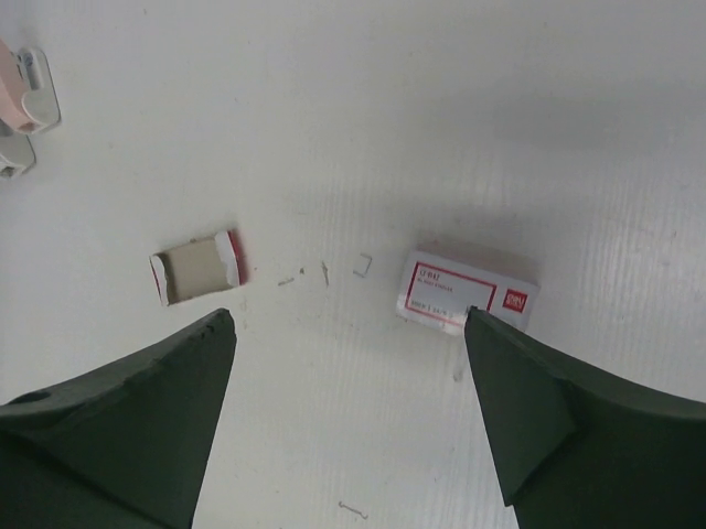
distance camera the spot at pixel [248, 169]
27.7 centimeters.

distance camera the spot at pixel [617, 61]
19.3 centimeters.

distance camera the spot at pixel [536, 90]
20.7 centimeters.

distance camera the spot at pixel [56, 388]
7.9 centimeters.

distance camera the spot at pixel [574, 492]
7.8 centimeters.

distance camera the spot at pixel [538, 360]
9.7 centimeters.

